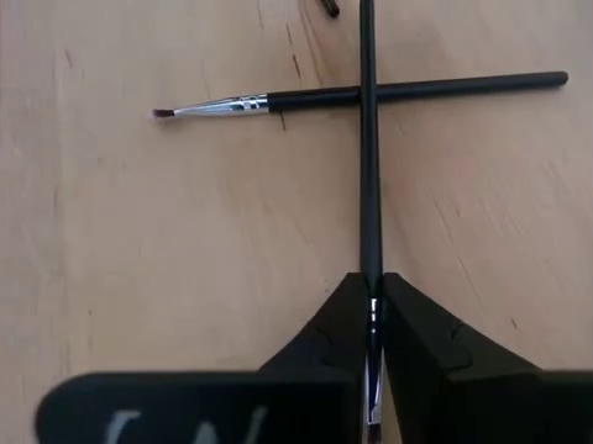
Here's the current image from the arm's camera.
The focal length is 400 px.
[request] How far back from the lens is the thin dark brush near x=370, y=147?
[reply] It's 10.9 centimetres away.
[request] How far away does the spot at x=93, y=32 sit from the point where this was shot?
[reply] Roughly 13.8 centimetres.
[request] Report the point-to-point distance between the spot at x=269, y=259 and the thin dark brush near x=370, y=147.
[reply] I'd say 4.1 centimetres.
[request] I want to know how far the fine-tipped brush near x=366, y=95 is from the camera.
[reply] Depth: 11.5 centimetres.
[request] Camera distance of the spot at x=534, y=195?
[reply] Around 10.8 centimetres.
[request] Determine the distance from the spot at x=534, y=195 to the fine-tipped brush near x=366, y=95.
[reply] About 5.6 centimetres, straight-line.
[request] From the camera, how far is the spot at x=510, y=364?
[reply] Close to 5.7 centimetres.
